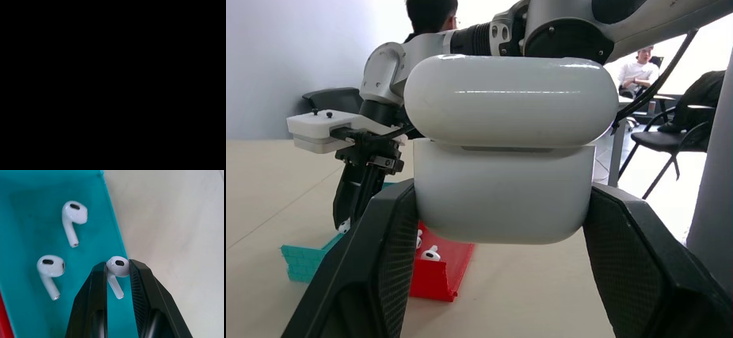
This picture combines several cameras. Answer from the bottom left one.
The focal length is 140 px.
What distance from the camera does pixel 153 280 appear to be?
0.07m

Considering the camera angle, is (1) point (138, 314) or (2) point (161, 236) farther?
(2) point (161, 236)

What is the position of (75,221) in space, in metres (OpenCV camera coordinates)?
(-0.029, -0.027, 0.116)

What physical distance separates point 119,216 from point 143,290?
0.297ft

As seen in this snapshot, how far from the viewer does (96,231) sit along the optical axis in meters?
0.13

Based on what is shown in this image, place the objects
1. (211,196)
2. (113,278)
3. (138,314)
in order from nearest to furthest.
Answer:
(138,314)
(113,278)
(211,196)

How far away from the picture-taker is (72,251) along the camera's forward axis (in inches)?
5.10

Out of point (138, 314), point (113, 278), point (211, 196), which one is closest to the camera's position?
point (138, 314)

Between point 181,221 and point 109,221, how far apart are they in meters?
0.08

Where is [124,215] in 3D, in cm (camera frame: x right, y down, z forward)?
(1.5, -3.8, 13.8)

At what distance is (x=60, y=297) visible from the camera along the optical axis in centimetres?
12.6

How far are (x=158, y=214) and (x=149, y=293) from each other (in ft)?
0.35

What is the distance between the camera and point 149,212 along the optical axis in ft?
0.47

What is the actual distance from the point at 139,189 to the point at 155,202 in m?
0.02

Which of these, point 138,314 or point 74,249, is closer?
point 138,314

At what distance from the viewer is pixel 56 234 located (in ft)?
0.42

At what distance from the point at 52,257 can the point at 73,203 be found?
46 mm

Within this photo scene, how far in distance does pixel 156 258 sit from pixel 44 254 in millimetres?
110

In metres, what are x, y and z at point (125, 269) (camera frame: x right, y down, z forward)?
(0.011, 0.011, 0.097)

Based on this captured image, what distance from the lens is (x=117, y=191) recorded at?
0.450ft

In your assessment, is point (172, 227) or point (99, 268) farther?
point (172, 227)

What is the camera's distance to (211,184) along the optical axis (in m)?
0.15

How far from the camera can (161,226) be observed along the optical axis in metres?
0.15
